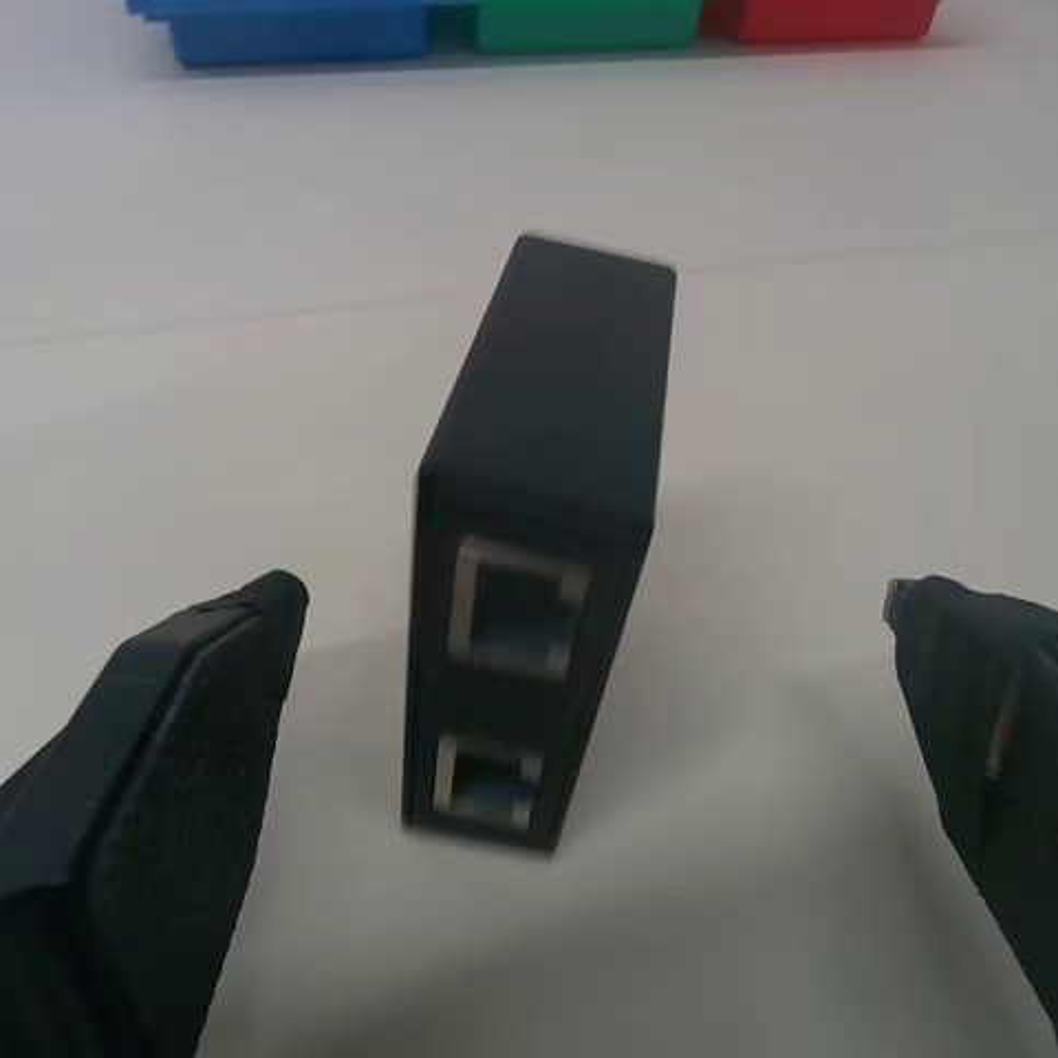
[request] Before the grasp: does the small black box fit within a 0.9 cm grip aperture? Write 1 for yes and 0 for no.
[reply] 0
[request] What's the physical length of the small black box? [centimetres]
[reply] roughly 7.5 cm
